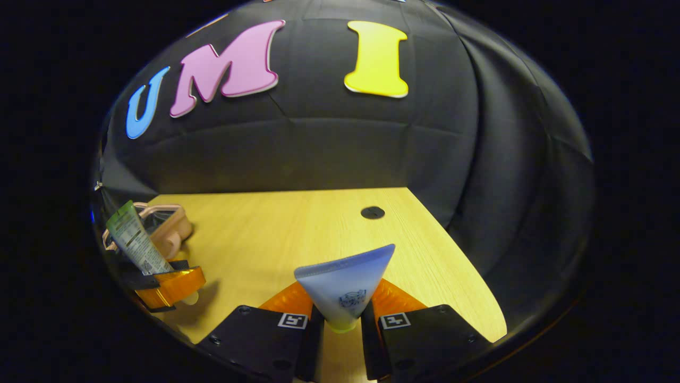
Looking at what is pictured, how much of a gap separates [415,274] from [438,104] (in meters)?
0.48

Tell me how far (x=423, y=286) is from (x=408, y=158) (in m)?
0.38

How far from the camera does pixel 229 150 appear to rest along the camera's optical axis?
37.7 centimetres

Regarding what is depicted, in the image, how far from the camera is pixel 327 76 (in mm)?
299

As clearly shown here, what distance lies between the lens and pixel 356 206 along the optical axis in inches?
16.08

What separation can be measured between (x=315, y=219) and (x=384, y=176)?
0.809 ft

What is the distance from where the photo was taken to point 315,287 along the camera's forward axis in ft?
0.22

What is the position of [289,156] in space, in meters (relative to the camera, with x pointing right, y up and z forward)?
(-0.131, 0.118, 0.414)

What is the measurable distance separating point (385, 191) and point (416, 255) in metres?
0.27

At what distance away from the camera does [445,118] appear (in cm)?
37.6

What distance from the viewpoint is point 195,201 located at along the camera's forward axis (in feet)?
1.40

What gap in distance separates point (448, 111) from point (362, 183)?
364 mm

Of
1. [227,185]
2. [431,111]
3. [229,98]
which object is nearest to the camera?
[229,98]

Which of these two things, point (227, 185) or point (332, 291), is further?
point (227, 185)

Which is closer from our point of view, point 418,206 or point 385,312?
point 385,312

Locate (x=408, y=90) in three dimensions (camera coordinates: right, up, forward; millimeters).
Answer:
(175, 311, 330)

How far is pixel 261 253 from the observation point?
25.7cm

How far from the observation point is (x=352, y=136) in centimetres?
39.7

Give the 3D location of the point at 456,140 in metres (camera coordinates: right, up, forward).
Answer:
(0.362, 0.199, 0.415)

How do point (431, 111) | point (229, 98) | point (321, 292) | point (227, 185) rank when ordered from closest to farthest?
1. point (321, 292)
2. point (229, 98)
3. point (431, 111)
4. point (227, 185)

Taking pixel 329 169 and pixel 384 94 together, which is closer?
pixel 384 94

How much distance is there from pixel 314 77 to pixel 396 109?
0.716 feet

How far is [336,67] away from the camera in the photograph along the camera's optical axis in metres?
0.29
